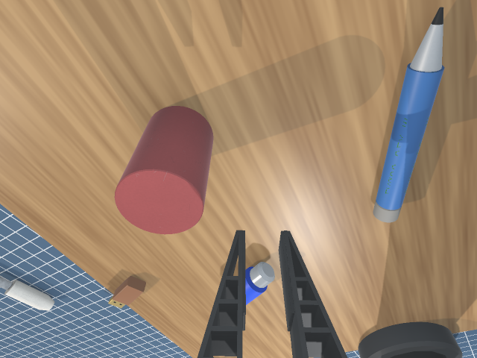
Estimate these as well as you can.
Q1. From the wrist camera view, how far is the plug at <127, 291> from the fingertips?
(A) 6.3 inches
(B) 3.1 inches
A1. (A) 6.3 inches

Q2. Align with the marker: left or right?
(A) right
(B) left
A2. (A) right

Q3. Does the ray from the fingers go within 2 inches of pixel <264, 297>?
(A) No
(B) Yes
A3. (A) No

